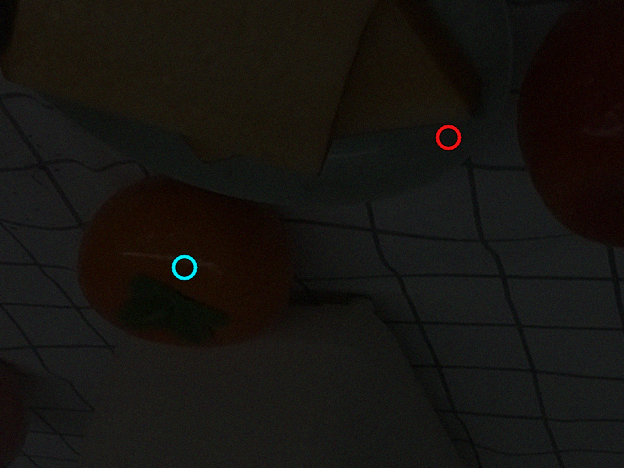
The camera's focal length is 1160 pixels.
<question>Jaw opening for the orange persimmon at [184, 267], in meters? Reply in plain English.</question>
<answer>The span of the orange persimmon at [184, 267] from edge to edge is 0.087 m.</answer>
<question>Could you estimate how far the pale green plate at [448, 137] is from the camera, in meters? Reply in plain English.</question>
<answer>The camera is separated from the pale green plate at [448, 137] by 0.411 m.</answer>
